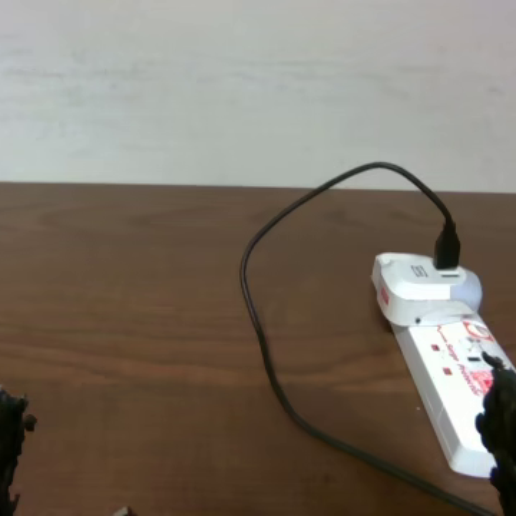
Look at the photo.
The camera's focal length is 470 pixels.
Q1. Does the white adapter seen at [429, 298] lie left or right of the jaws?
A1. Right

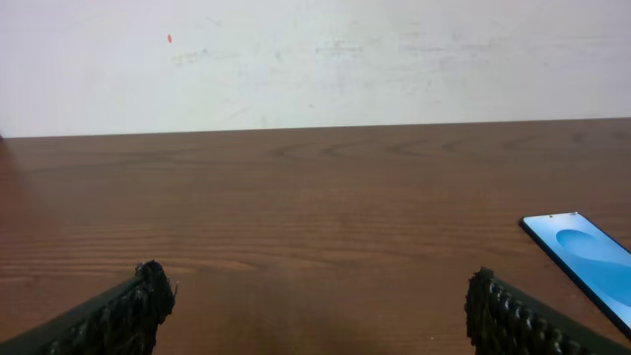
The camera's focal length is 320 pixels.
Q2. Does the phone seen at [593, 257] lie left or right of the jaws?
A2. Right

